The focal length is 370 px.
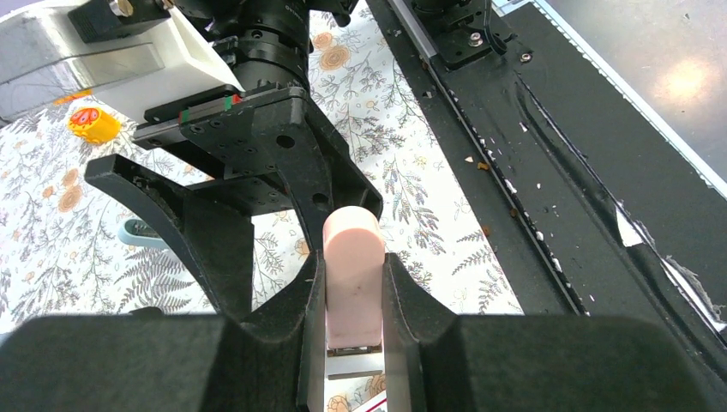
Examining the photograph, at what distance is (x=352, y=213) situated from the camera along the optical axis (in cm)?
13.4

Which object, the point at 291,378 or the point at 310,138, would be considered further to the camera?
the point at 310,138

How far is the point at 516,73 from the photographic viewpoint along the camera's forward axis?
1.144 ft

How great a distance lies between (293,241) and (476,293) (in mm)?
173

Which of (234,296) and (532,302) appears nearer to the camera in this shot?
(234,296)

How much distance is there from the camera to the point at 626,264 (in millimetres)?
257

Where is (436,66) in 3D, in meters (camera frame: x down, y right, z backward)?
(-0.151, 0.075, -0.387)

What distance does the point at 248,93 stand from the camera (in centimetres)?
15.3

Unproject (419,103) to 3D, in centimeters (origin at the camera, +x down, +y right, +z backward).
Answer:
(-11.0, 5.6, -38.1)

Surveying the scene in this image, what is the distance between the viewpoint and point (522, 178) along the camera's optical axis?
30.8cm

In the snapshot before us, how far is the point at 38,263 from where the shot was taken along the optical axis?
0.463 m

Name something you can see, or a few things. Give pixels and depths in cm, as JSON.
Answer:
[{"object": "pale-pink stapler", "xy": [352, 275], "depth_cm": 13.2}]

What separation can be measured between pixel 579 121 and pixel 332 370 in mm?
287

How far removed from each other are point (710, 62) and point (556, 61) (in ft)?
0.366

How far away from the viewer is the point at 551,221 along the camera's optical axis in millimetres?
286

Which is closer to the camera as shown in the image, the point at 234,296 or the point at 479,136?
the point at 234,296

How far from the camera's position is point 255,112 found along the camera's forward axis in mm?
143

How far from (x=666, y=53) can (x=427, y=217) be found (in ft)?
0.807
